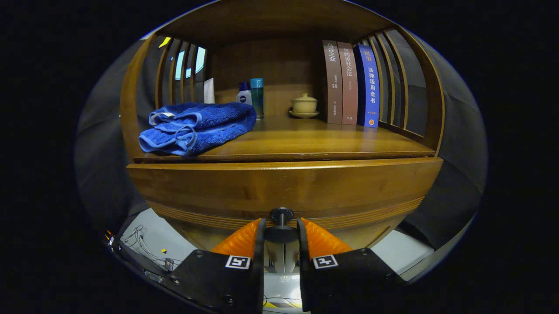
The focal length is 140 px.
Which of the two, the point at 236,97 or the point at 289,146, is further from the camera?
the point at 236,97

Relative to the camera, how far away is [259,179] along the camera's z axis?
12.6cm

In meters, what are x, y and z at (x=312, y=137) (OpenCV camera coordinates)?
(0.043, -0.042, 0.195)

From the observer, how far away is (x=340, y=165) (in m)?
0.12

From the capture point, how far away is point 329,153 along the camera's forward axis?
0.451 ft

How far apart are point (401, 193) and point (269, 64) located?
0.53 m

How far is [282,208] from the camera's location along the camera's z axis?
0.14 metres

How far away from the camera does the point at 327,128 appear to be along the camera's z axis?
9.82 inches

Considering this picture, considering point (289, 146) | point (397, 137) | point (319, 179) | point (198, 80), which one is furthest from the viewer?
point (198, 80)

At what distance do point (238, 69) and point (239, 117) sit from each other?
0.32 meters

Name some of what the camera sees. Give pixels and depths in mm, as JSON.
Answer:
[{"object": "small dark round drawer knob", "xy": [281, 214], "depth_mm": 134}, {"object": "bench", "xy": [314, 139], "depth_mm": 183}]

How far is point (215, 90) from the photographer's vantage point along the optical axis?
41.2 cm

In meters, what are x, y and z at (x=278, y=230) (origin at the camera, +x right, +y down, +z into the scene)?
(-0.004, 0.070, 0.117)

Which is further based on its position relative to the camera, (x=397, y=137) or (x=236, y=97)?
(x=236, y=97)

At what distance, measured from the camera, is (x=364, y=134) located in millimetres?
214

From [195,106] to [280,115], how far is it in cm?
28.6

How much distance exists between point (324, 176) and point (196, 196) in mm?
142

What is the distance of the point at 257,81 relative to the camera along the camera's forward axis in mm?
324
